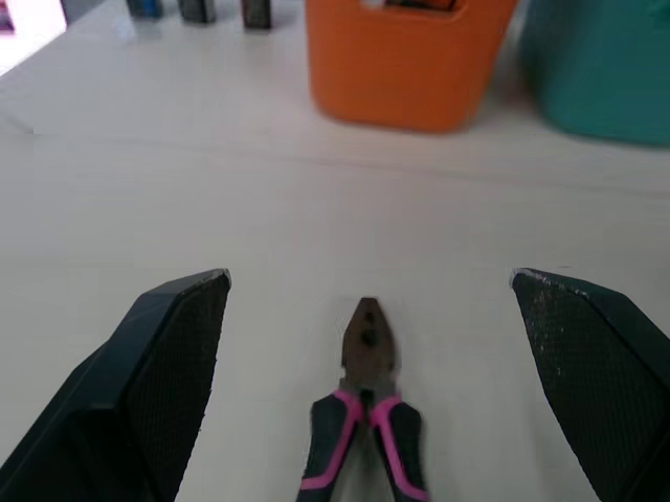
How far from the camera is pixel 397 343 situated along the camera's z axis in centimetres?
21.4

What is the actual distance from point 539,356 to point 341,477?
116 mm

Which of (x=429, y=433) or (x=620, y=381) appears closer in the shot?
(x=620, y=381)

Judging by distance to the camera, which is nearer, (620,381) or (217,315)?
(620,381)

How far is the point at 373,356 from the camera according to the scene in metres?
0.199

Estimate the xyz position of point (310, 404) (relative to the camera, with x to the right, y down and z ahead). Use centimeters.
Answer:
(-1.1, 7.2, 19.0)

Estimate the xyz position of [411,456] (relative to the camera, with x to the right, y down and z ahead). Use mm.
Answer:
(31, 84, 165)

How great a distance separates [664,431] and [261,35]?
22.44 inches

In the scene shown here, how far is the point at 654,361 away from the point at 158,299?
0.266ft

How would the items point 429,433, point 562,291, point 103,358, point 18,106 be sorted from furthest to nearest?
point 18,106, point 429,433, point 562,291, point 103,358

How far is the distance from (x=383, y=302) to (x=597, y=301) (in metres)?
0.162

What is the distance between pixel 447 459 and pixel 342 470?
0.046 metres

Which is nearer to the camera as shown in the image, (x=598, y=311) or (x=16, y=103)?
(x=598, y=311)

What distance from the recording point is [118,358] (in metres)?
0.060

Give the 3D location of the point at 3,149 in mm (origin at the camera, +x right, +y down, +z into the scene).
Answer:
(-268, -81, 326)

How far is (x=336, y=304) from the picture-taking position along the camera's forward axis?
9.07 inches

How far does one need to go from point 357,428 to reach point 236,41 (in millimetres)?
487

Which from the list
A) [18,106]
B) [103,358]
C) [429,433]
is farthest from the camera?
[18,106]

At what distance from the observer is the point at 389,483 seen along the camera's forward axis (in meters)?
0.163

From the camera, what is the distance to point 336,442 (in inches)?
6.62

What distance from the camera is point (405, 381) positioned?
201mm

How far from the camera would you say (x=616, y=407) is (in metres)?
0.065

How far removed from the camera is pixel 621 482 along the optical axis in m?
0.063
